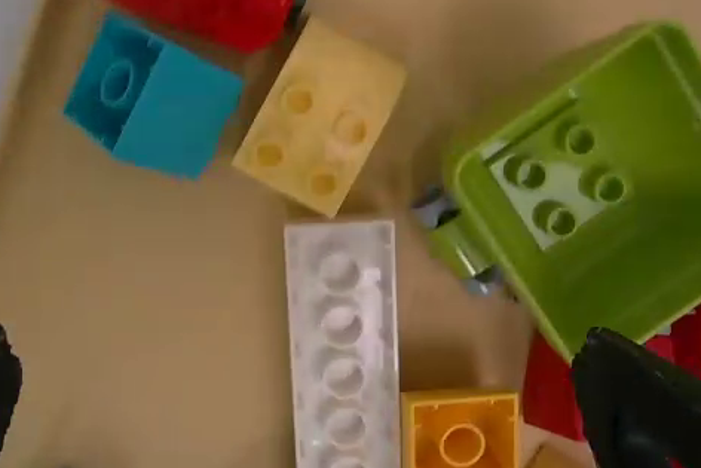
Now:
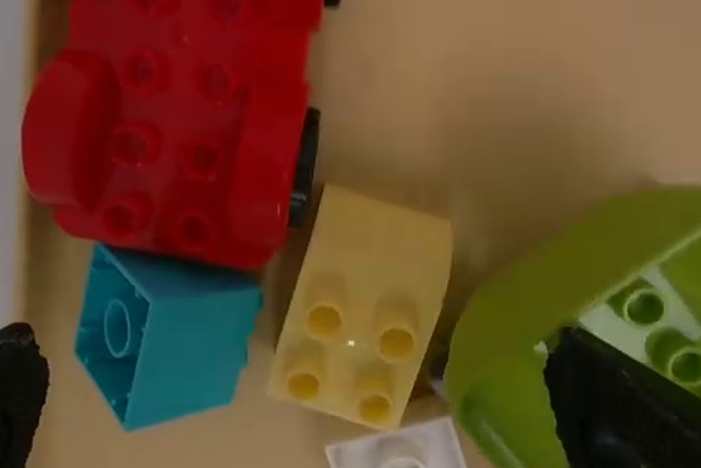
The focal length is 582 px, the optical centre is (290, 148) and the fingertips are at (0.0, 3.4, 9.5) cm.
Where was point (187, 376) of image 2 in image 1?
[173, 128]
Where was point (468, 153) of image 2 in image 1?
[431, 18]
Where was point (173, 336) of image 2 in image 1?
[172, 84]
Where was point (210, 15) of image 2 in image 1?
out of view
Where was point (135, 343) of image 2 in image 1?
[139, 84]
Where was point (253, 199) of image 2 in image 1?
out of view
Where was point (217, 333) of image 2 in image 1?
[204, 103]
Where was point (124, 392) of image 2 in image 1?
[117, 126]
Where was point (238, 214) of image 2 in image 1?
[248, 0]
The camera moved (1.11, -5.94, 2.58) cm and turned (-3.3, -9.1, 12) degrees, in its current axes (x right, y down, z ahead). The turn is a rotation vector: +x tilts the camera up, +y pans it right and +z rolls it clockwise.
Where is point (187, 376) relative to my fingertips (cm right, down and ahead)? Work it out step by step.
Match in image 1: (173, 128)
Lens distortion: small
Without the rotation = (173, 128) rotated by (3.3, 9.1, -12) degrees = (261, 110)
Parallax in y = 110 - 376 = -266 px
Pixels from centre = 110 - 148 = -38 px
Depth = (focal length * move down - pixels from centre * move ahead) / parallax = (582 * (-5.94) - (-38) * 2.58) / (-266) = (-3457.08 - (-98.04)) / (-266) = -3359.04 / (-266) = 12.6 cm
Right of the camera = (x - centre x) * depth / focal length = (187 - 290) * 12.6 / 582 = -2.2 cm
Down from the camera = (y - centre y) * depth / focal length = (376 - 148) * 12.6 / 582 = 4.9 cm
From the fingertips = (right, down, depth) - fingertips = (-2.2, 4.9, 12.6) - (0.0, 3.4, 9.5) = (-2.2, 1.5, 3.1) cm
Between the fingers? no
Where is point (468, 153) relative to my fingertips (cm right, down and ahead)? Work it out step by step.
Match in image 1: (431, 18)
Lens distortion: small
Without the rotation = (431, 18) rotated by (3.3, 9.1, -12) degrees = (500, -63)
Parallax in y = -63 - 153 = -216 px
Pixels from centre = -63 - 148 = -211 px
Depth = (focal length * move down - pixels from centre * move ahead) / parallax = (582 * (-5.94) - (-211) * 2.58) / (-216) = (-3457.08 - (-544.38)) / (-216) = -2912.7 / (-216) = 13.5 cm
Right of the camera = (x - centre x) * depth / focal length = (468 - 290) * 13.5 / 582 = 4.1 cm
Down from the camera = (y - centre y) * depth / focal length = (153 - 148) * 13.5 / 582 = 0.1 cm
From the fingertips = (right, down, depth) - fingertips = (4.1, 0.1, 13.5) - (0.0, 3.4, 9.5) = (4.1, -3.3, 4.0) cm
Between the fingers? no
